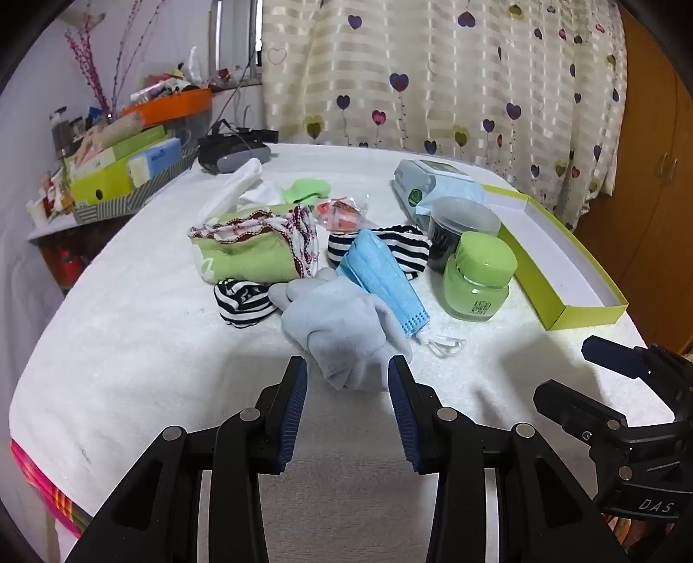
Depth-wise, the spot at (x=148, y=254) or the spot at (x=301, y=212): which comes first? I'd say the spot at (x=301, y=212).
How far is the spot at (x=174, y=165) from me, looking through this camera? No need to be exact. Maybe 18 inches.
Give me the range from the camera to the spot at (x=219, y=275). No need to be exact. Roughly 8 inches from the viewpoint.
